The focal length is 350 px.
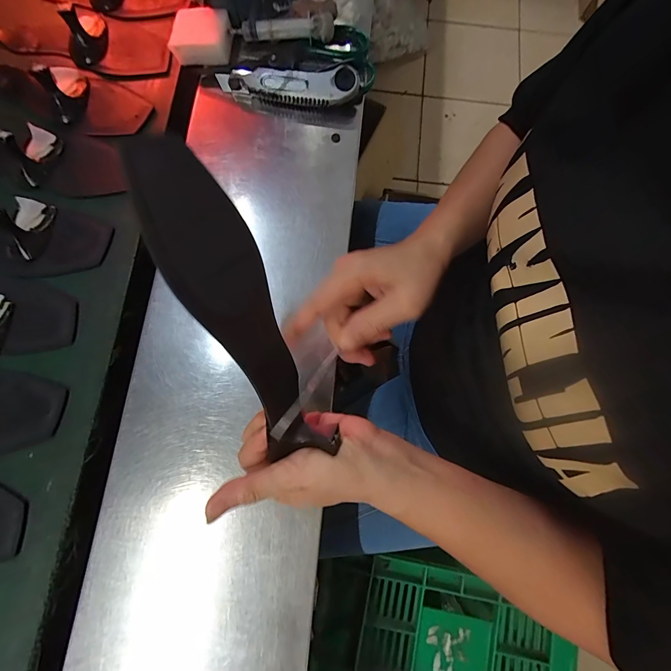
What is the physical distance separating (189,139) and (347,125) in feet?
0.619

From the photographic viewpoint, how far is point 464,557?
254mm

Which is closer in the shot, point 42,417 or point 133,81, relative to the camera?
point 42,417

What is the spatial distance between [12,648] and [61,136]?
1.698 ft

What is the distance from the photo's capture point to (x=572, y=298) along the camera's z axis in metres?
0.203

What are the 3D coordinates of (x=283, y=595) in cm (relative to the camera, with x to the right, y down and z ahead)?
(-4.4, 22.1, 29.6)

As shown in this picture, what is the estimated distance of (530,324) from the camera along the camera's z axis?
0.222m

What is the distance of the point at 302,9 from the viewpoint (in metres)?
0.414

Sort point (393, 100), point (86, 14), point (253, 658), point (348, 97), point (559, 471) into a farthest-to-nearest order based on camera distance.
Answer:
point (393, 100) → point (86, 14) → point (348, 97) → point (253, 658) → point (559, 471)

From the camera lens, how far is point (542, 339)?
21.3 centimetres

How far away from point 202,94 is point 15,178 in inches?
9.18

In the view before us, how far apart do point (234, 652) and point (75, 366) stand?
30.1 cm

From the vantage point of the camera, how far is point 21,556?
1.034 ft

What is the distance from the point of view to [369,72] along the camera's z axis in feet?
1.391

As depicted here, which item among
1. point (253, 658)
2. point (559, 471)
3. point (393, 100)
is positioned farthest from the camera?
point (393, 100)

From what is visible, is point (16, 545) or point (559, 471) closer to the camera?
point (559, 471)

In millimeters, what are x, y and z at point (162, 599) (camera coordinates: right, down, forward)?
(-147, 224, 295)

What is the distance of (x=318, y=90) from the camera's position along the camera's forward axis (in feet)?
1.293

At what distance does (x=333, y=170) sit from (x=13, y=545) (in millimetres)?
486

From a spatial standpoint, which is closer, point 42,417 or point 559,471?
point 559,471

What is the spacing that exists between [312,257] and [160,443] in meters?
0.233

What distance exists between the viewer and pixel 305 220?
377 millimetres

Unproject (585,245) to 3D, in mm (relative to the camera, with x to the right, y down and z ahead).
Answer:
(142, -51, 197)
